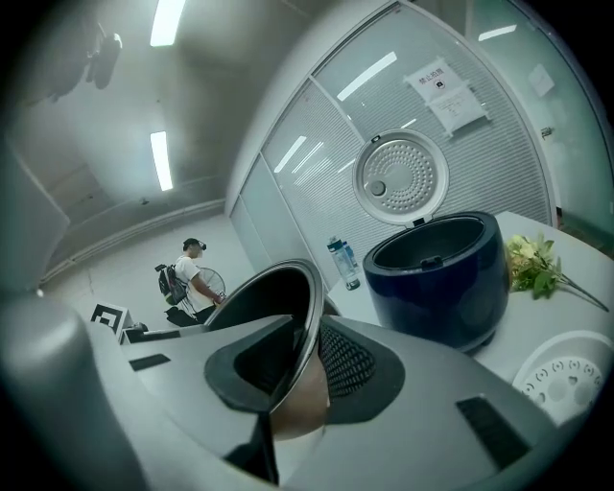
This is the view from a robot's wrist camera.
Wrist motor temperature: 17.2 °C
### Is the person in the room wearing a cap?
Yes, a dark cap.

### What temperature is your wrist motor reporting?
My wrist motor is reporting 17.2 °C.

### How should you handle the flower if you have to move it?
Gently, by the stem.

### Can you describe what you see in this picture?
My gripper is holding a metal pot near a white table with an open rice cooker, a flower and a perforated white disc, while a person with a backpack stands in the background.

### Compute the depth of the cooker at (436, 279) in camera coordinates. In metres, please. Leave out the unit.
0.14

